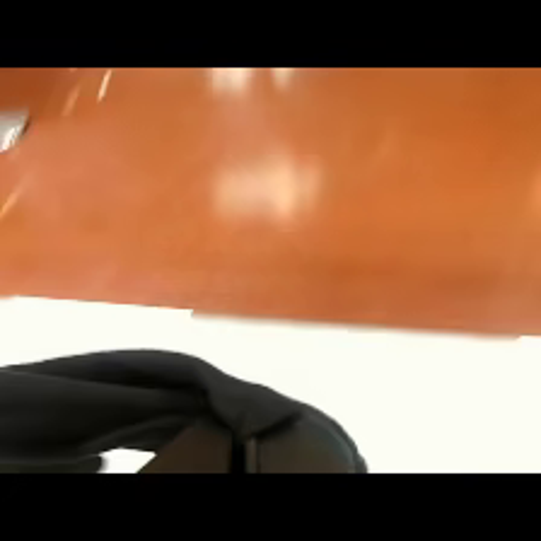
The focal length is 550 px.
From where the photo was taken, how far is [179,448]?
0.14 metres
